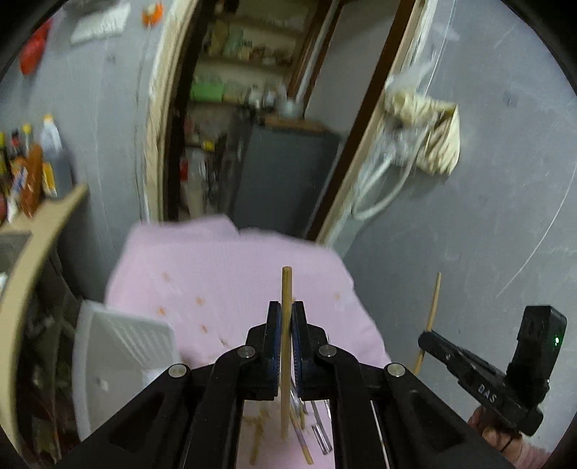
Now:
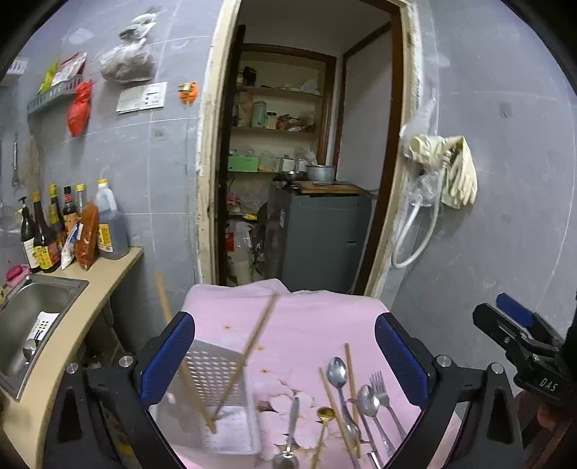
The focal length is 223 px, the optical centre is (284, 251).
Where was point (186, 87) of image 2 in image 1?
[150, 9]
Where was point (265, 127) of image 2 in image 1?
[238, 57]
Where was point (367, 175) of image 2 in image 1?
[338, 117]
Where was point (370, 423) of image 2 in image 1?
hidden
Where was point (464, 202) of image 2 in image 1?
[441, 170]
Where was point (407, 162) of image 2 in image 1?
[386, 114]
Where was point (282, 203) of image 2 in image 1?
[242, 134]
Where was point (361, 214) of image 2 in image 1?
[325, 155]
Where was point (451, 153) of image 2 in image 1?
[438, 118]
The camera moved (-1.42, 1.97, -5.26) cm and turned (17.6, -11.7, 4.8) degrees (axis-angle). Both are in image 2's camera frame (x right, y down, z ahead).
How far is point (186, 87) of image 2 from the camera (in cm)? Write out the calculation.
Same point in image 1: (150, 9)
Lens distortion: too large to triangulate
Estimated depth ≈ 45.5 cm
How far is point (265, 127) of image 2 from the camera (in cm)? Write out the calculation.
Same point in image 1: (238, 57)
Lens distortion: too large to triangulate
Estimated depth ≈ 167.1 cm
